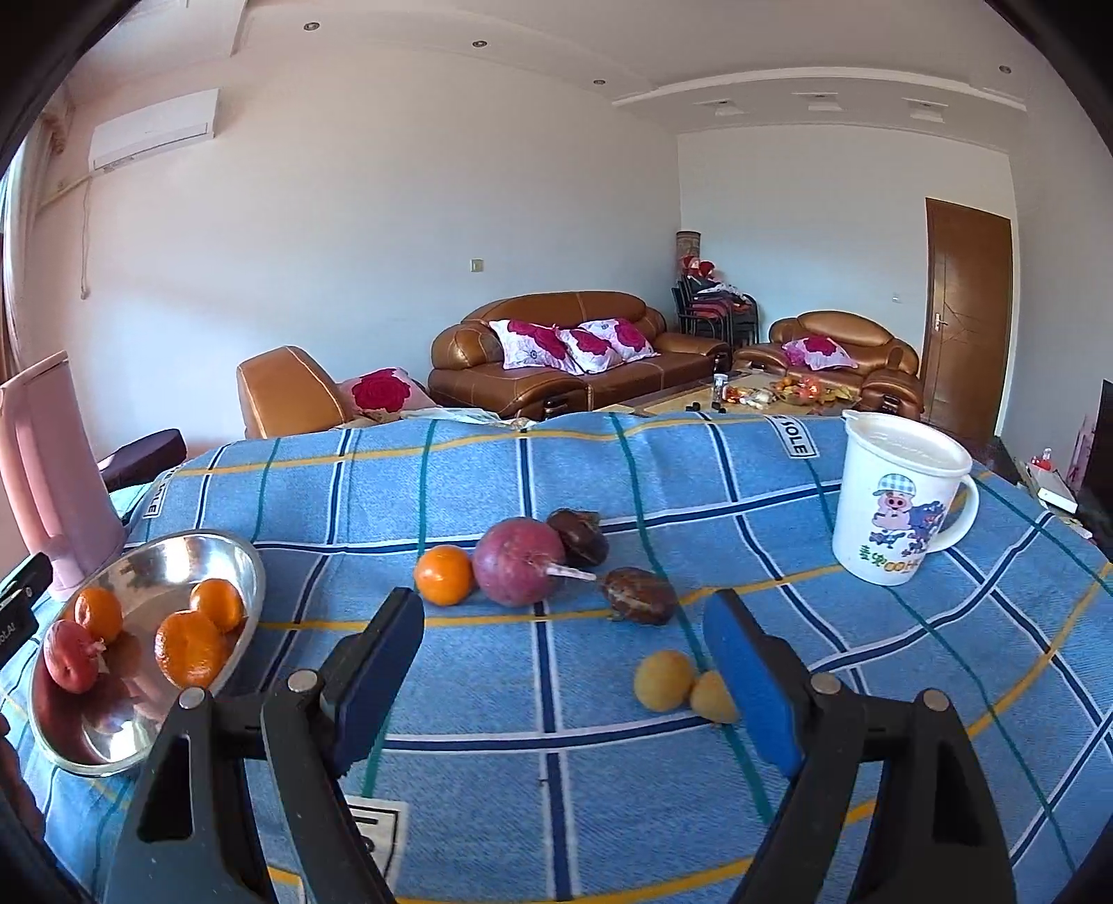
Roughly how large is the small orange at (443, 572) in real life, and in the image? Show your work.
True size: about 3.6 cm
Edges: (443, 545), (443, 606)
Apparent size = 606 - 545 = 61 px
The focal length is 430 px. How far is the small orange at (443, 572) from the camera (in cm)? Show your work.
Distance = focal length * true size / apparent size = 430 * 3.6 / 61 = 25.4 cm
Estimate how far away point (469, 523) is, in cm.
30.0
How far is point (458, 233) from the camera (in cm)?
243.7
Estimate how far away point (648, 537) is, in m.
0.30
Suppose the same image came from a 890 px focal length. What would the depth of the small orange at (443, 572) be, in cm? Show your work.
Distance = focal length * true size / apparent size = 890 * 3.6 / 61 = 52.5 cm
